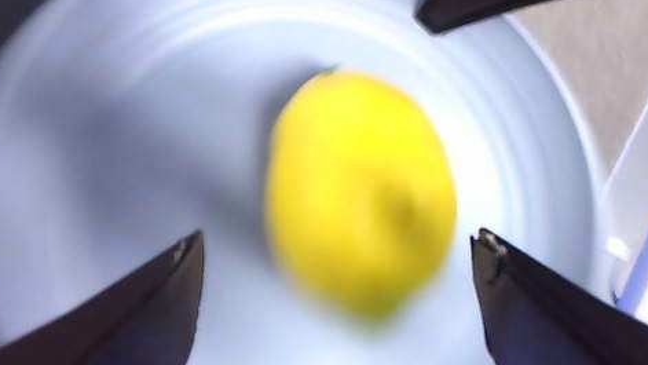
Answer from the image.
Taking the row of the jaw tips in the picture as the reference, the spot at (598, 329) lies below it.
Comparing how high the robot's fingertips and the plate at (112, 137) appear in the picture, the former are lower.
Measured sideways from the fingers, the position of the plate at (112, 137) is 3.2 inches left.
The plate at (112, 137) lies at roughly 8.7 inches from the camera.
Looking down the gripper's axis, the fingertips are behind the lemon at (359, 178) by 2.8 inches.
